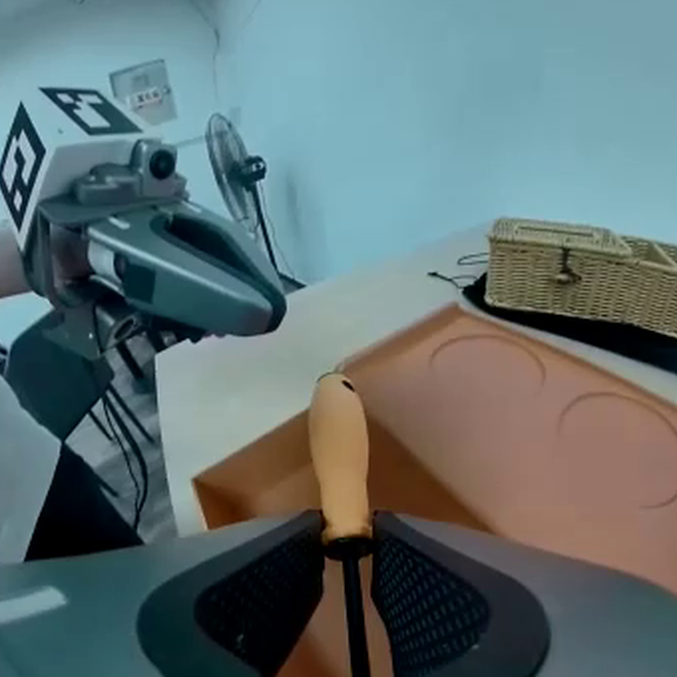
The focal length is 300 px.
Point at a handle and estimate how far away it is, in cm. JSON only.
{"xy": [337, 415], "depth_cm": 13.4}
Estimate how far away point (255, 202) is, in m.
1.729
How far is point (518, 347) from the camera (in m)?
0.211
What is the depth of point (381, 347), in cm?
22.7
